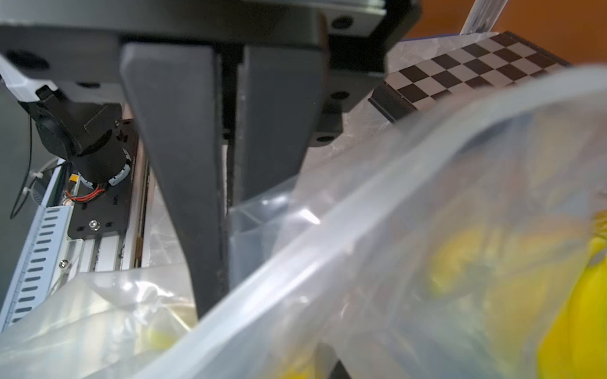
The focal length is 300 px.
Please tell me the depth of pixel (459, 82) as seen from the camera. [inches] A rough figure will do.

around 20 in

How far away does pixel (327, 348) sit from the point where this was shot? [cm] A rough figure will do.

around 9 cm

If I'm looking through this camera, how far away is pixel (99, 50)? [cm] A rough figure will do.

around 6 cm

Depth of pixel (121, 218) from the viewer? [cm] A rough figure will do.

around 35 cm

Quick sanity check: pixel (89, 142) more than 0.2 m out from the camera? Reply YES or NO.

YES

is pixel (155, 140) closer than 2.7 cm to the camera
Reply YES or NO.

NO

